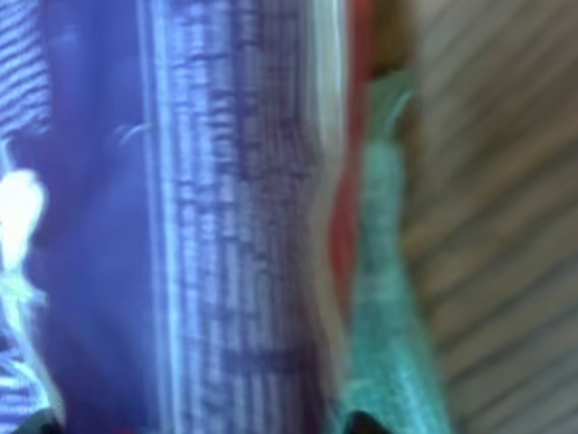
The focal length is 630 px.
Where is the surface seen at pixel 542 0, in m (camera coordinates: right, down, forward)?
(0.050, -0.043, 0.132)

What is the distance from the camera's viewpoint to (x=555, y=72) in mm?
134

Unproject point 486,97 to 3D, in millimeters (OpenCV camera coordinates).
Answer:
(41, -25, 138)

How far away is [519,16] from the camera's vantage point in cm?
13.4

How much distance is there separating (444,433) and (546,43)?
8.9 cm

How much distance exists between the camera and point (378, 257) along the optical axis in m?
0.145

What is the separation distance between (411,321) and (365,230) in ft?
0.080

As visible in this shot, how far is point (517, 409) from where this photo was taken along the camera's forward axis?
15.0 cm

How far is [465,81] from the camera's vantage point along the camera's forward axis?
13.8 centimetres

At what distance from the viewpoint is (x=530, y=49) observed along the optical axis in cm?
13.4

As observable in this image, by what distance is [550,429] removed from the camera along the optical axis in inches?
5.89

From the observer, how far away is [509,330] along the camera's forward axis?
0.481 feet

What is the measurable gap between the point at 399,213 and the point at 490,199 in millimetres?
19

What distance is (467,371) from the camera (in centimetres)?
15.0

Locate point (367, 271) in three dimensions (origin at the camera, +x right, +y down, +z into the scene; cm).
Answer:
(1.7, 1.2, 14.5)
